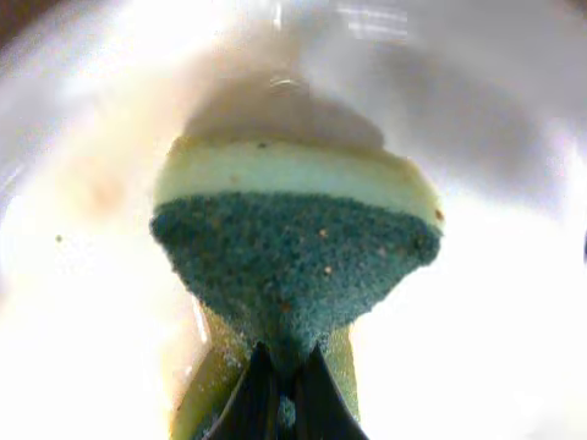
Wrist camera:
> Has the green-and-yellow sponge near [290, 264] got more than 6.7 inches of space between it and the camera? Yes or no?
no
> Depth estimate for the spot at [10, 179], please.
3.4 inches
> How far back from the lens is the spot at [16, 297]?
3.8 inches
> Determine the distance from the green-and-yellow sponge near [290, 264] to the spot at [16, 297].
2.8 inches
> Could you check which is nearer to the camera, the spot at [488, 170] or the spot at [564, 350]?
the spot at [488, 170]
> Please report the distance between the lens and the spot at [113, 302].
4.0 inches
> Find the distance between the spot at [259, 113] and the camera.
3.5 inches
